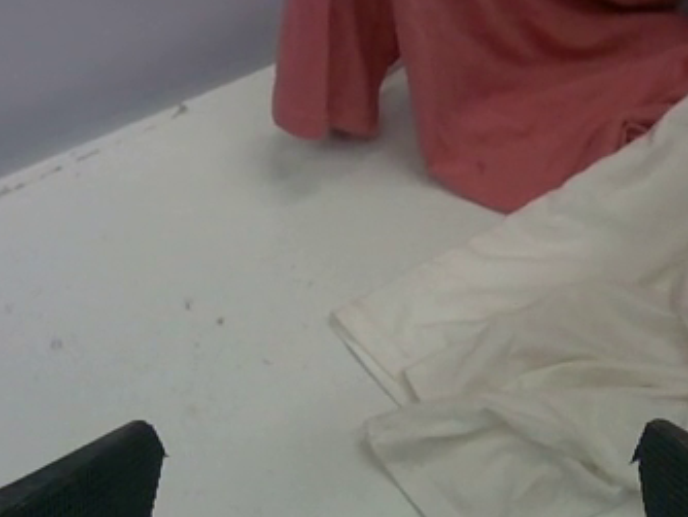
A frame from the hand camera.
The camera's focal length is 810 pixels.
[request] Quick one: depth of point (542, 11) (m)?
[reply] 0.711
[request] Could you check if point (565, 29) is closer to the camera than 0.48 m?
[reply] no
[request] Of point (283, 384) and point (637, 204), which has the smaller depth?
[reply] point (283, 384)
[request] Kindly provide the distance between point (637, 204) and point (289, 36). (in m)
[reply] 0.308
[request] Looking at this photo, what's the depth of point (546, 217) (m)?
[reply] 0.643
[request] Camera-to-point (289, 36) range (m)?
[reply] 0.569
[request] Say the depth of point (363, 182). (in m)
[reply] 0.668
